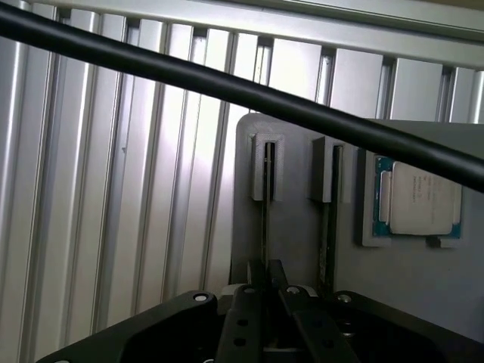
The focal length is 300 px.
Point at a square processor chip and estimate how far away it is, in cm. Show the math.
Pixel: (417, 203)
Endpoints: (374, 196), (461, 199)
Span in the image = sqrt((461 - 374)**2 + (199 - 196)**2) = 87 px
Physical span ~ 5.1 cm
Distance = focal length * physical span / span in the image = 300 * 5.1 / 87 = 17.6 cm
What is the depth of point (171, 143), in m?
0.178
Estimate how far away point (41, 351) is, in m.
0.174
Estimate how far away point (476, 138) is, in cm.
18.1
